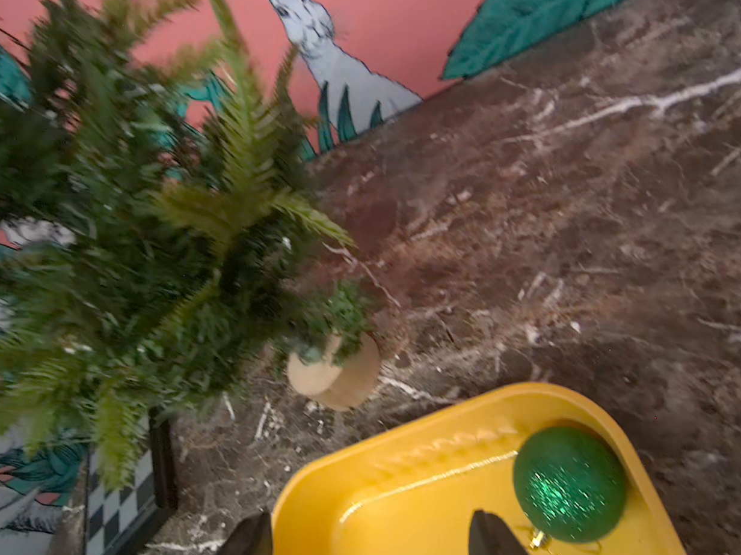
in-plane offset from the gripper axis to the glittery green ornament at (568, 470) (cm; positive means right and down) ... (+10.6, +7.9)
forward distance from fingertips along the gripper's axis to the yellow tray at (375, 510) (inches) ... 6.1
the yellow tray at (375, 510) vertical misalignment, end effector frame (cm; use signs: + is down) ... +18.9
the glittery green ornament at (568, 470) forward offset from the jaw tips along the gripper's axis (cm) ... 9.2
